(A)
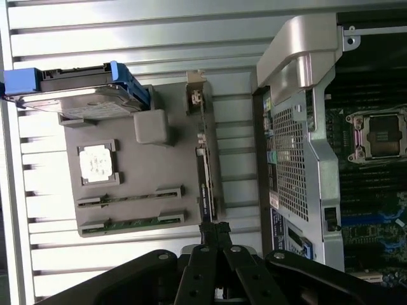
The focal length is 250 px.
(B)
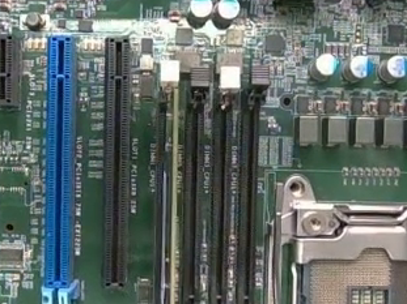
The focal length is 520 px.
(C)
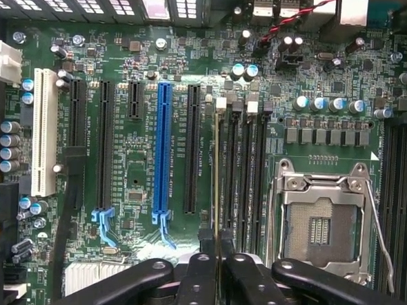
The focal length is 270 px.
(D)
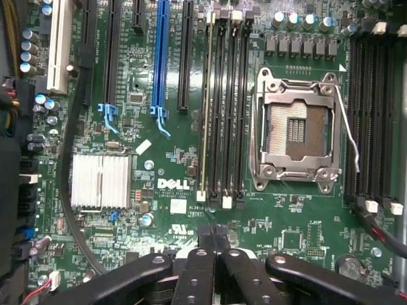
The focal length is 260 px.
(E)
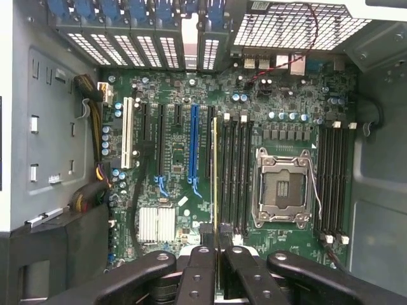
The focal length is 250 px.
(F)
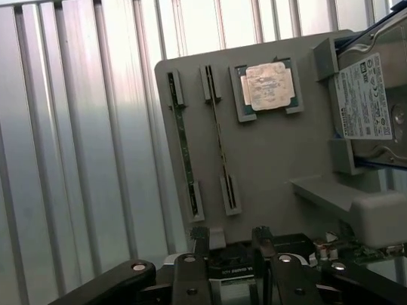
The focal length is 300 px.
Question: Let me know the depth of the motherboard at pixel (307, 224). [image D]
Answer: 0.221 meters.

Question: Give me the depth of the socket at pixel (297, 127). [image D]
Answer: 0.221 meters.

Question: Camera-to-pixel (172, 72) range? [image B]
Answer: 0.174 meters.

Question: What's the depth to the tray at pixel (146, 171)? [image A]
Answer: 0.361 meters.

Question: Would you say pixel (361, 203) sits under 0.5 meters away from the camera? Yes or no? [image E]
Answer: Yes.

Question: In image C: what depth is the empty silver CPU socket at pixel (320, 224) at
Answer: 0.196 meters.

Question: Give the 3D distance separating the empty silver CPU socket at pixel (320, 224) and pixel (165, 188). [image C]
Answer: 0.115 meters.

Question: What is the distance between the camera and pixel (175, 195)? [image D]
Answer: 0.217 meters.

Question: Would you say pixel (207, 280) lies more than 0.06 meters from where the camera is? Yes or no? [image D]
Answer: Yes.

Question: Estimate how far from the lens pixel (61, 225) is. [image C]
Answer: 0.182 meters.

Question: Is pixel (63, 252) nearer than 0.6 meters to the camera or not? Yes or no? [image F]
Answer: Yes.

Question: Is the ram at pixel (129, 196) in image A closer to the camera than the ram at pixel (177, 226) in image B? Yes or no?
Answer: No.

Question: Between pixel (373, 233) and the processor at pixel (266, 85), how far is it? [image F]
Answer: 0.166 meters.

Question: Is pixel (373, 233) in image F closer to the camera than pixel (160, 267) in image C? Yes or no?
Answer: No.

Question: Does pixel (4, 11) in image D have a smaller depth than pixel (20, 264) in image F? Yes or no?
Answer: Yes.

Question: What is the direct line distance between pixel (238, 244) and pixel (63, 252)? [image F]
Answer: 0.182 meters.

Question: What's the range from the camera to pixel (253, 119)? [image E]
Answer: 0.299 meters.

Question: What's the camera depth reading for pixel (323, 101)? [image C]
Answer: 0.189 meters.

